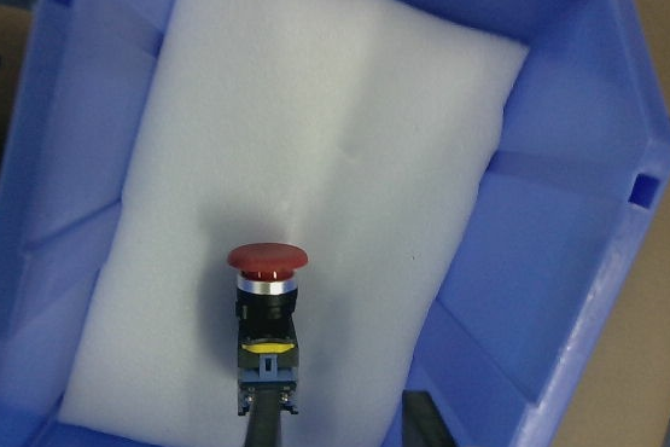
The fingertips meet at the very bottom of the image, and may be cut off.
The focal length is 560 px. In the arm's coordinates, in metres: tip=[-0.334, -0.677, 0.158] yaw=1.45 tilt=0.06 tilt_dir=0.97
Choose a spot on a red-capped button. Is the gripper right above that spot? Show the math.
Red-capped button: pixel (261, 261)
Going straight down, the gripper lands at: (307, 295)
Error right in the image ~ -0.024 m
Error up in the image ~ 0.026 m
Image right, in the arm's axes = (cos(yaw), sin(yaw)) = (cos(1.45), sin(1.45)) = (0.121, 0.993)
Image up, in the arm's axes = (-sin(yaw), cos(yaw)) = (-0.993, 0.121)
Move = error right * image right + error up * image up = -0.024 * (0.121, 0.993) + 0.026 * (-0.993, 0.121) = (-0.029, -0.021) m
Target = tip + move = (-0.334, -0.677) + (-0.029, -0.021) = (-0.363, -0.698) m
Distance to move = sqrt((-0.029)**2 + (-0.021)**2) = 0.036 m
Lined up (within 0.02 m)? 0.036 >= 0.02, so no
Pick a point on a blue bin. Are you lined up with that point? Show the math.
Blue bin: pixel (575, 180)
Going straight down, the gripper lands at: (307, 295)
Error right in the image ~ 0.106 m
Error up in the image ~ 0.065 m
Image right, in the arm's axes = (cos(yaw), sin(yaw)) = (cos(1.45), sin(1.45)) = (0.121, 0.993)
Image up, in the arm's axes = (-sin(yaw), cos(yaw)) = (-0.993, 0.121)
Move = error right * image right + error up * image up = 0.106 * (0.121, 0.993) + 0.065 * (-0.993, 0.121) = (-0.052, 0.113) m
Target = tip + move = (-0.334, -0.677) + (-0.052, 0.113) = (-0.386, -0.564) m
Distance to move = sqrt((-0.052)**2 + 0.113**2) = 0.124 m
Lined up (within 0.02 m)? 0.124 >= 0.02, so no
